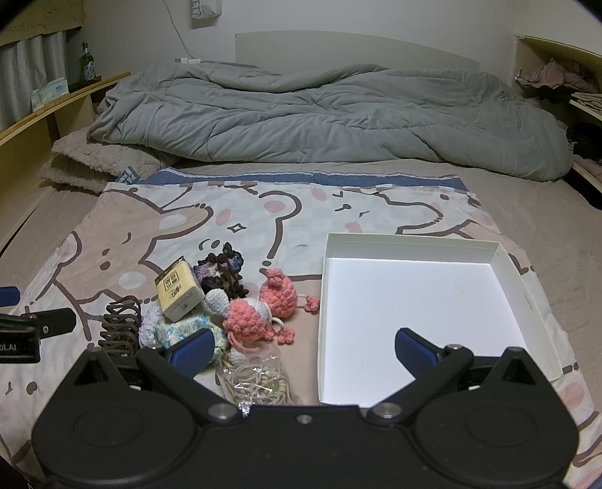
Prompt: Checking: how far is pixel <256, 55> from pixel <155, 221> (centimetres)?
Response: Close to 93.7 cm.

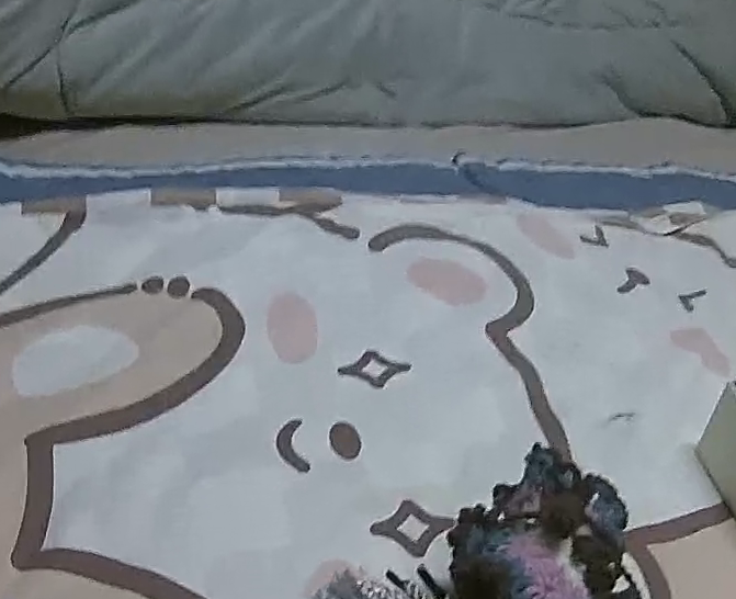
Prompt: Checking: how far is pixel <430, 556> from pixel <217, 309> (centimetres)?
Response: Close to 18.2 cm.

